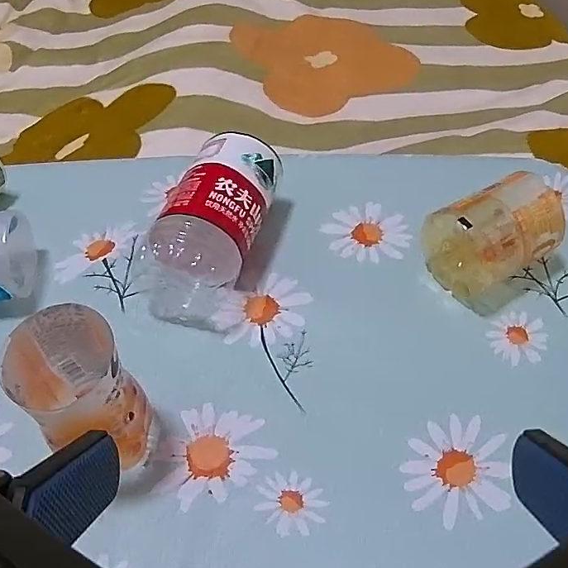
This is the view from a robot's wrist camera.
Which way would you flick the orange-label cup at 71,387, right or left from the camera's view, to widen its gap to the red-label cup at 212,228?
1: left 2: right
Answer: 1: left
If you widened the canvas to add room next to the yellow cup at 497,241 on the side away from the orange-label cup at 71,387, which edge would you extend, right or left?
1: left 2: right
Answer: 2: right
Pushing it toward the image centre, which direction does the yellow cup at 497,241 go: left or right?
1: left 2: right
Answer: 1: left
